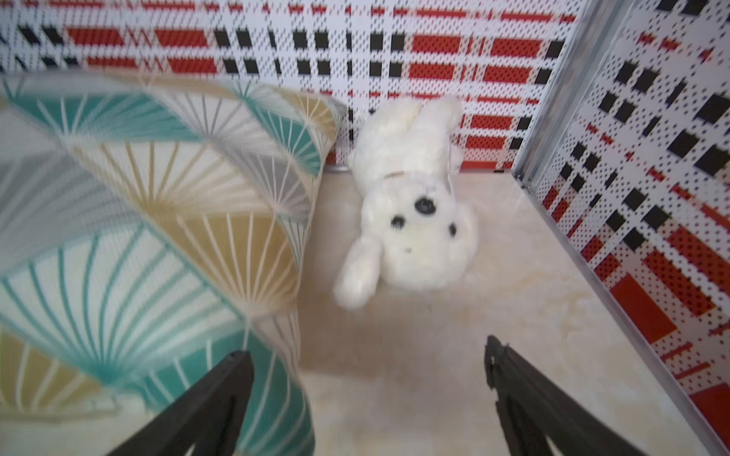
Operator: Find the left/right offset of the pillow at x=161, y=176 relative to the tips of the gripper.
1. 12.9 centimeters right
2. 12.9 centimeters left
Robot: 2
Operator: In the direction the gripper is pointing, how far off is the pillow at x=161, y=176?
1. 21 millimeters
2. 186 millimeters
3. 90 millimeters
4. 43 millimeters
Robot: 3
